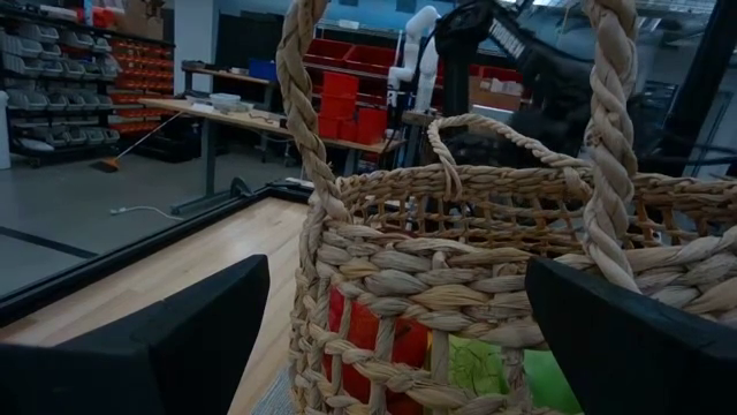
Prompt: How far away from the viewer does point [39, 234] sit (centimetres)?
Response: 207.7 cm.

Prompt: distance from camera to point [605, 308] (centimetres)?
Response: 7.7 cm.

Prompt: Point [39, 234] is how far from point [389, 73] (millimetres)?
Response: 2204 mm.

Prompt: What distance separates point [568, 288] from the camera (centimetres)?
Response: 8.8 cm.

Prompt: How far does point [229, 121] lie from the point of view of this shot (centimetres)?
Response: 233.4 cm.

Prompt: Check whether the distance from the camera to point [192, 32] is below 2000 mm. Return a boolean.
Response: False

